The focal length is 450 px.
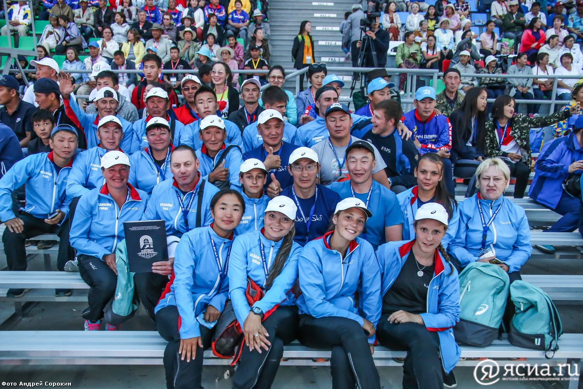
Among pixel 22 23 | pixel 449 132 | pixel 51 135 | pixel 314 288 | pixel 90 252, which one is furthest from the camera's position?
pixel 22 23

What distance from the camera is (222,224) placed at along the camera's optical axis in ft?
9.99

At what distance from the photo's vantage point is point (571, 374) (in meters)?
3.04

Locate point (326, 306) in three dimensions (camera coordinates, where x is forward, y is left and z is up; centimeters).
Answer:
(287, -22, -72)

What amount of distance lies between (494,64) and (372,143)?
6108 millimetres

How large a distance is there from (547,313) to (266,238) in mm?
1925

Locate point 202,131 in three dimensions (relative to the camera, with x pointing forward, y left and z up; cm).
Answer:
(401, 79, 56)

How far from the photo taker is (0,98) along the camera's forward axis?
16.2ft

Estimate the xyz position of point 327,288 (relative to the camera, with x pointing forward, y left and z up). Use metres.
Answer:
(2.96, -0.24, -0.62)

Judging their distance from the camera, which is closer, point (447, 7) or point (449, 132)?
point (449, 132)

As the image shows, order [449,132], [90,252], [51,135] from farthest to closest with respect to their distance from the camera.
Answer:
[449,132], [51,135], [90,252]

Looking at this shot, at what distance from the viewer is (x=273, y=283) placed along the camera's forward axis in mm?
2959

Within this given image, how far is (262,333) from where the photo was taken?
2.74 meters

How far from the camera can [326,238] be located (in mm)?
2973

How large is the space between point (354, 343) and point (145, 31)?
9568mm

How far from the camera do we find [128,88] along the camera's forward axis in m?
7.04

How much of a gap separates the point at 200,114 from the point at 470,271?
2.99 metres

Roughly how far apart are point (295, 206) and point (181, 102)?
4825mm

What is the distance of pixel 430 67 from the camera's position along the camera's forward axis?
9.11 metres

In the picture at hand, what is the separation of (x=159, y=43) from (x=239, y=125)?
568cm

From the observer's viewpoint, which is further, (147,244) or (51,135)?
(51,135)

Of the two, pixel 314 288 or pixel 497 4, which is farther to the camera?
pixel 497 4

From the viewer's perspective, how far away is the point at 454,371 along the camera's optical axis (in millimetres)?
3299
